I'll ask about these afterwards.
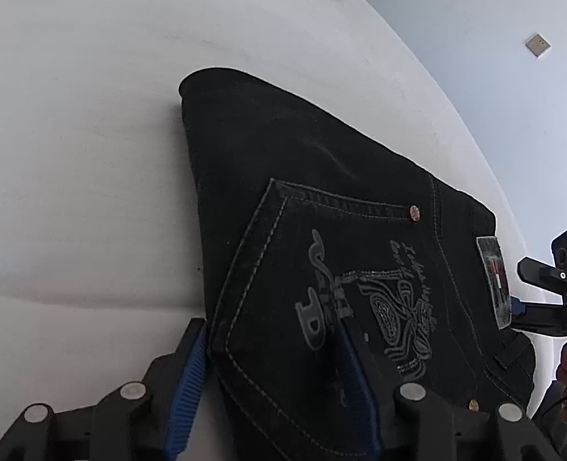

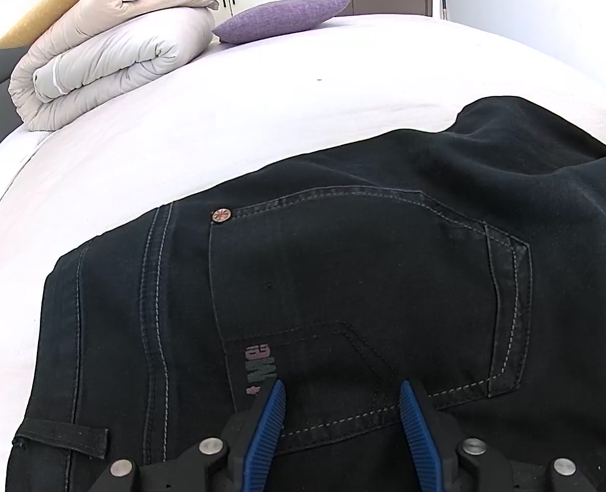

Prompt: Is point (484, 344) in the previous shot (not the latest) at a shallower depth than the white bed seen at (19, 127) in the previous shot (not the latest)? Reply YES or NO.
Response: NO

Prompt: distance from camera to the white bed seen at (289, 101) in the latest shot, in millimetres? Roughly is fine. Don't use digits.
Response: Three hundred ninety-four millimetres

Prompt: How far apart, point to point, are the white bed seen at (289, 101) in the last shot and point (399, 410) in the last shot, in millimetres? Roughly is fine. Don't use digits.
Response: Three hundred eighty-eight millimetres

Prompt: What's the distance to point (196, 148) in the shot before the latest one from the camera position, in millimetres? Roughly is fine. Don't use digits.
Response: One hundred forty-eight millimetres

